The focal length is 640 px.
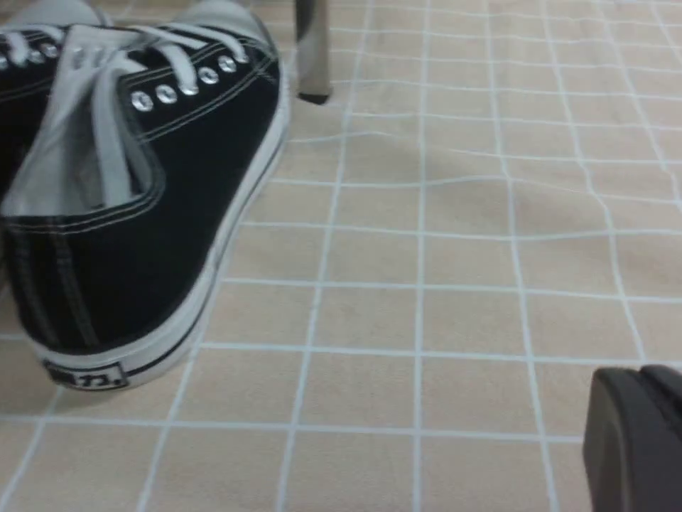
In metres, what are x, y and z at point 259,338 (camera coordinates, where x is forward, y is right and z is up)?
(0.289, -0.036, -0.037)

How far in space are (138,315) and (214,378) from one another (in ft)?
0.160

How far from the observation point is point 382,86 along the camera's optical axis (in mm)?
440

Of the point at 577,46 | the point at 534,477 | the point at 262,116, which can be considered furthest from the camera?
the point at 577,46

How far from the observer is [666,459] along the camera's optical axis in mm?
81

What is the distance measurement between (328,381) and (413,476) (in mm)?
54

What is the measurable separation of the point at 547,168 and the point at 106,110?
23.9 cm

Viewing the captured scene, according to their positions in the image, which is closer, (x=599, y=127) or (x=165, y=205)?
(x=165, y=205)

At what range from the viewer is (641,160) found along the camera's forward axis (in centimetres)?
37.5

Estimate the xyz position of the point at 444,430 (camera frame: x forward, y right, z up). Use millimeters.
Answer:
(252, 41, -69)

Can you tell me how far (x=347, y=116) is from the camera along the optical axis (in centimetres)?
41.5

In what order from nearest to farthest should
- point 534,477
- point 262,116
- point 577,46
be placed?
1. point 534,477
2. point 262,116
3. point 577,46

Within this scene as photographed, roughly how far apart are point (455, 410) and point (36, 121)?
23.2 cm

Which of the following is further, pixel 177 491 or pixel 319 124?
pixel 319 124

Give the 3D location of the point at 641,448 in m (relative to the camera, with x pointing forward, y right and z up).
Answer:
(0.084, 0.040, -0.025)

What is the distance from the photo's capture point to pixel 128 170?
0.876 feet

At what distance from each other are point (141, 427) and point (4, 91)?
0.163 m

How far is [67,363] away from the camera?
242 millimetres

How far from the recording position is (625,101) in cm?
42.2

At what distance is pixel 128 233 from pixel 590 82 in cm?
34.1

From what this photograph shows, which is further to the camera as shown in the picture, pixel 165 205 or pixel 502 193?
pixel 502 193

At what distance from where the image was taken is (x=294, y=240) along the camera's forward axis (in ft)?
1.098

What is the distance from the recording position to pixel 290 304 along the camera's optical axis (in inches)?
11.92
